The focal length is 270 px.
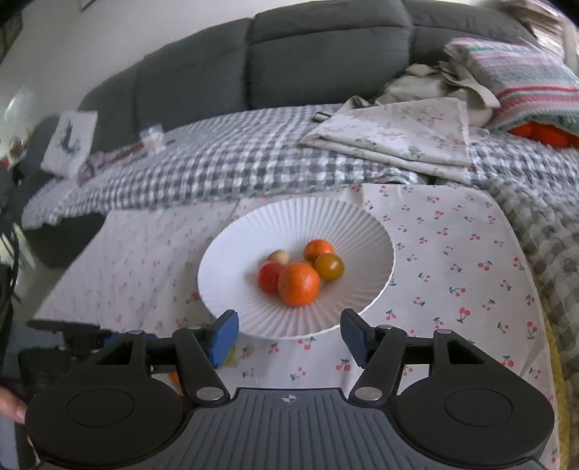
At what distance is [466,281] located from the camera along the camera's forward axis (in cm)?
24.3

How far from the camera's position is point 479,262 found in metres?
0.25

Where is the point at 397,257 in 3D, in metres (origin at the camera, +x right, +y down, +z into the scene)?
(0.127, 0.008, 0.303)

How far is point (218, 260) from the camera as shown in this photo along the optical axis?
0.31 m

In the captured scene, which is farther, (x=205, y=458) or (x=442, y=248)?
(x=442, y=248)

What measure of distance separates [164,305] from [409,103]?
58.7cm

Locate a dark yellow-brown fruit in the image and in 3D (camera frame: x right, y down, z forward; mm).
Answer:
[328,266], at (39, 17, 271)

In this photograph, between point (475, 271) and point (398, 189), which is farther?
point (398, 189)

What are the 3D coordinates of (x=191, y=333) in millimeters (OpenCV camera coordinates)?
(-35, 29, 87)

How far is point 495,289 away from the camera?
219mm

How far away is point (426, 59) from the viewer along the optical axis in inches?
24.56

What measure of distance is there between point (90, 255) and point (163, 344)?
1.801ft

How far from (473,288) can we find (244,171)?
1.352ft

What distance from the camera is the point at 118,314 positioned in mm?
324

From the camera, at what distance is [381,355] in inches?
2.87

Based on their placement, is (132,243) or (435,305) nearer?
(435,305)

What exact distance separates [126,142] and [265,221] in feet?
3.74

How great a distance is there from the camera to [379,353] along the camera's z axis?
75 mm
